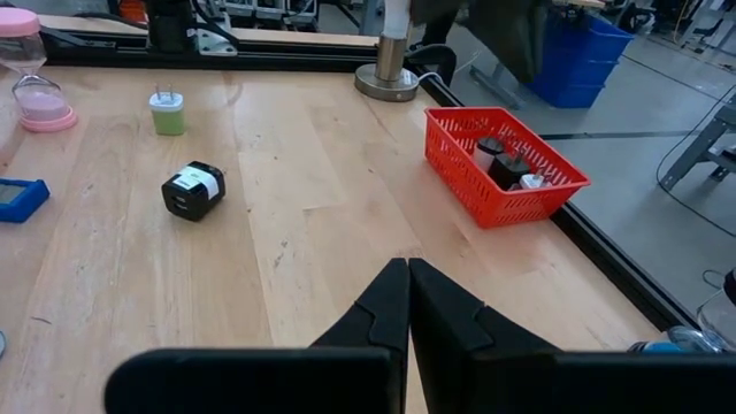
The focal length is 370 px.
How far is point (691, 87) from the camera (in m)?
3.803
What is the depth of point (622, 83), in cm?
362.7
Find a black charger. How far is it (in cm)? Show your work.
Pixel: (192, 190)
Edge pixels: (170, 212), (216, 169)
Size in pixels = sqrt((216 - 170)^2 + (212 - 169)^2) = 63 px
Physical size: about 5.1 cm
Depth = focal length * physical size / size in pixels = 370 * 5.1 / 63 = 30.0 cm
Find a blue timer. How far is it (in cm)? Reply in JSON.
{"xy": [24, 194], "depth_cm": 27.7}
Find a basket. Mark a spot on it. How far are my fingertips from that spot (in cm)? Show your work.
Where the fingertips would meet: at (406, 272), depth: about 10.9 cm
Basket: at (458, 125), depth: about 43.7 cm
Ahead = object depth - fingertip depth = 43.7 - 10.9 = 32.8 cm
Right of the fingertips: about 9.3 cm
Down from the fingertips: about -11.6 cm
Straight-line distance = sqrt(ahead^2 + right^2 + down^2) = sqrt(32.8^2 + 9.3^2 + (-11.6)^2) = 36.0 cm
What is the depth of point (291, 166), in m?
0.387
